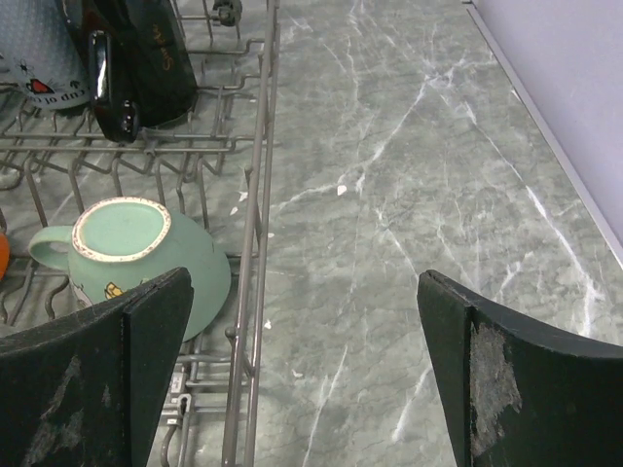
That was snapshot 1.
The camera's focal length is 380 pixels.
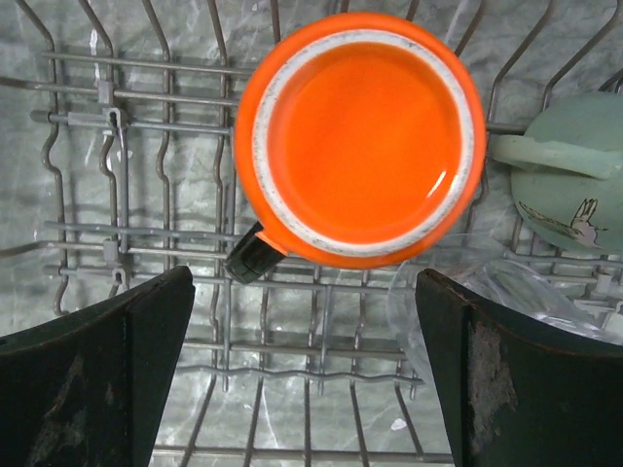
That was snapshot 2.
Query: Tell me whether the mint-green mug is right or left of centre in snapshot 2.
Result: right
